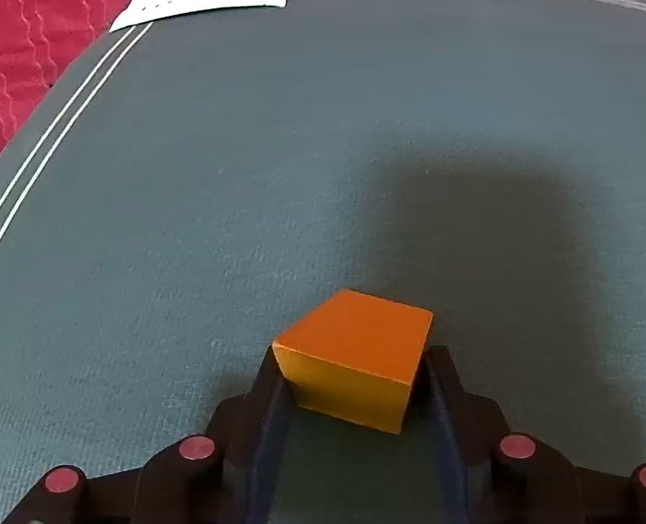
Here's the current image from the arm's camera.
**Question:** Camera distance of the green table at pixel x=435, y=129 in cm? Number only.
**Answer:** 20.5

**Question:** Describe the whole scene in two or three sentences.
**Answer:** A dark gripper with round pink spots on its joints has an orange block between its fingers, above a grey-green textured surface. A soft shadow falls on the surface to the right, and two white lines run along its left side. In the top left are a quilted red material and part of a white object with small dark marks.

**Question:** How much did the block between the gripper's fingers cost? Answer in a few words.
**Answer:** Can't tell from the photo.

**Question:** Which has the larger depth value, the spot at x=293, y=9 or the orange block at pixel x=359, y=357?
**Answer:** spot at x=293, y=9

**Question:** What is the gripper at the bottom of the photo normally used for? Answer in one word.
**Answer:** Grasping

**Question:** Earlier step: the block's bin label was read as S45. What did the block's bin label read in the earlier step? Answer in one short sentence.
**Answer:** The bin label read S45.

